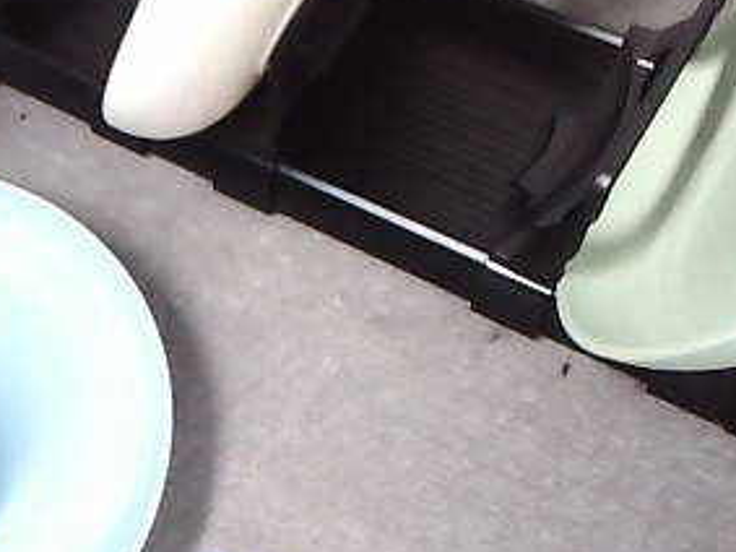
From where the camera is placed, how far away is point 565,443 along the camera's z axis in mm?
366

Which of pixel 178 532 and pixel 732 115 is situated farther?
pixel 732 115

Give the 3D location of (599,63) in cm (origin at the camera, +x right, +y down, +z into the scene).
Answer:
(8.0, -7.3, 43.1)

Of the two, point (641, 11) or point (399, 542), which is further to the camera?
point (641, 11)

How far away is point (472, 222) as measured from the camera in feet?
1.321

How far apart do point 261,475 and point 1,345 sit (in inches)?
3.84

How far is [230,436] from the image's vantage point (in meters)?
0.365

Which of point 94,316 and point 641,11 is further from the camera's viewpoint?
point 641,11

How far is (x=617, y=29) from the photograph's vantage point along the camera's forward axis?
0.456m

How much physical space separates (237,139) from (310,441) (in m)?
0.104

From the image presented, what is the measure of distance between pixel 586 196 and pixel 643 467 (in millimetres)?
84

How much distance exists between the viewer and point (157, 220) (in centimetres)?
40.8

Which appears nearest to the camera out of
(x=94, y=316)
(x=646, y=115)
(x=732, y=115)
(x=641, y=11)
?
(x=646, y=115)

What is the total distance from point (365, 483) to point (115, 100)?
13.6cm

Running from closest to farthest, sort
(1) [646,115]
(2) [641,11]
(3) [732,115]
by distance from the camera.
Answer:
(1) [646,115] < (3) [732,115] < (2) [641,11]

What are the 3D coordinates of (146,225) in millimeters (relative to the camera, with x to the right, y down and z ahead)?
(-77, -18, 407)

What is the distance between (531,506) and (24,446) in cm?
15.8

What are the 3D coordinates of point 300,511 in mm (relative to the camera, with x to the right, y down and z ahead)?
(-20, 72, 352)

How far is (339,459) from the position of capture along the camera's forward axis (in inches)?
14.24

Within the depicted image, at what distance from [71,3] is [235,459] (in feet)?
0.656

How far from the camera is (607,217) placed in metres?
0.385

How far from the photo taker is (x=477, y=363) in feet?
1.248

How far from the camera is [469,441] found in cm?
36.6
